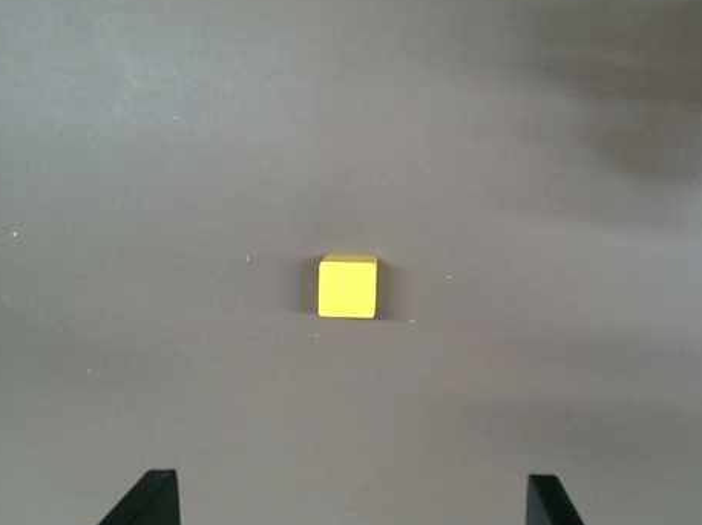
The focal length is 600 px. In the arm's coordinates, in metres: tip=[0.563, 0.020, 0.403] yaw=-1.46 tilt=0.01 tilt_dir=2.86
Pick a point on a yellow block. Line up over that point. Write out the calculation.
Yellow block: pixel (348, 277)
Spot straight below the gripper: (383, 283)
Error right in the image ≈ -0.030 m
Error up in the image ≈ 0.013 m
Image right, in the arm's axes = (cos(yaw), sin(yaw)) = (cos(-1.46), sin(-1.46)) = (0.111, -0.994)
Image up, in the arm's axes = (-sin(yaw), cos(yaw)) = (0.994, 0.111)
Move = error right · image right + error up · image up = -0.030 · (0.111, -0.994) + 0.013 · (0.994, 0.111) = (0.010, 0.031) m
New position = tip + move = (0.563, 0.020) + (0.010, 0.031) = (0.573, 0.051) m
Distance to move = √(0.010² + 0.031²) = 0.033 m
Lined up before moving (within 0.02 m)? 0.033 ≥ 0.02, so no
